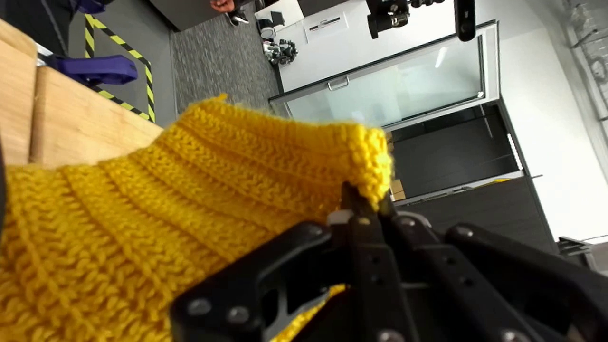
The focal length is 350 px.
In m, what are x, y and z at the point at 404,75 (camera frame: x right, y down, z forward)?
(1.263, -1.209, 4.406)

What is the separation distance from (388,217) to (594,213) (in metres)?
4.739

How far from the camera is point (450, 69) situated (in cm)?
436.6

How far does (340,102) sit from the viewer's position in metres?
4.612

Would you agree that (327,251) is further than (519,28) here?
No

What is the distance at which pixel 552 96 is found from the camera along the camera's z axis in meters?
4.055

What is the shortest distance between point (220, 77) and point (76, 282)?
3261mm

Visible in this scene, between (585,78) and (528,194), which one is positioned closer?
(528,194)

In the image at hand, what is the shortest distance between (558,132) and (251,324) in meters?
4.887

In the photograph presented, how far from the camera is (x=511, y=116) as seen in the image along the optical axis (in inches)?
164.52

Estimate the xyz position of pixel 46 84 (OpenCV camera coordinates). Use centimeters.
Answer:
(-18.8, -6.3, 25.4)

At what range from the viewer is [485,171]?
457.3cm

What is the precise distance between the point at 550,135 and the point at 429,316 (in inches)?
190.34

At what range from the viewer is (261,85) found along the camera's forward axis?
4.338 metres

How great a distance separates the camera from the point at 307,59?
4.937 metres

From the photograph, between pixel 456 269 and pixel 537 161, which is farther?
pixel 537 161

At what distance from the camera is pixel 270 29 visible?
5.147 metres

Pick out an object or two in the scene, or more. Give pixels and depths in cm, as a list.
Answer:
- purple clamp [97, 71]: 35.0 cm
